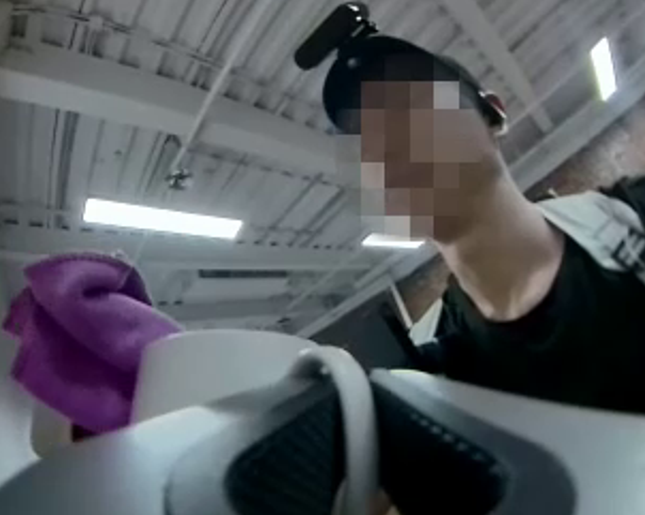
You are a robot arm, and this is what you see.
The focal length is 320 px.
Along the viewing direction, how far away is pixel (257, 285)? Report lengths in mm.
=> 4499 mm
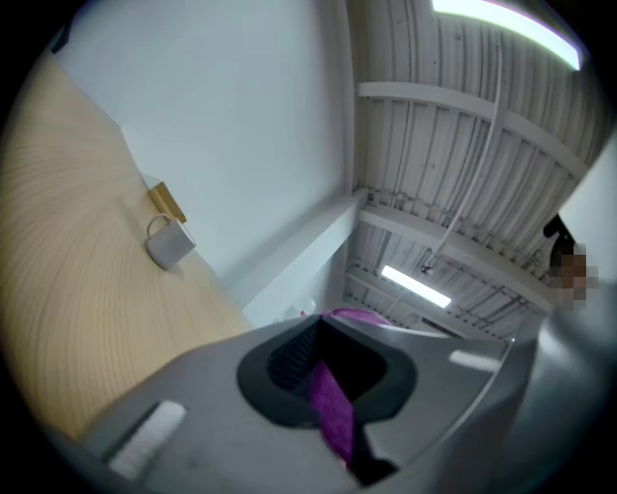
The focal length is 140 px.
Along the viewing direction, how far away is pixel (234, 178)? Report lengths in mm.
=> 787 mm
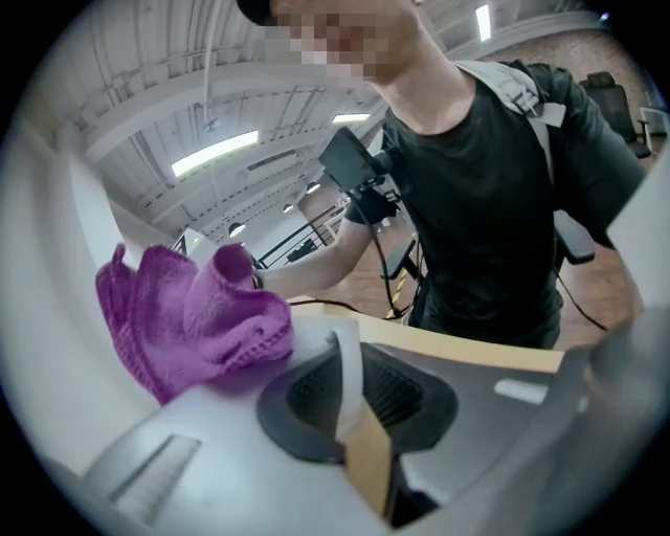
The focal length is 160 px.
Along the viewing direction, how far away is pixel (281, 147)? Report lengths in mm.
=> 2704 mm
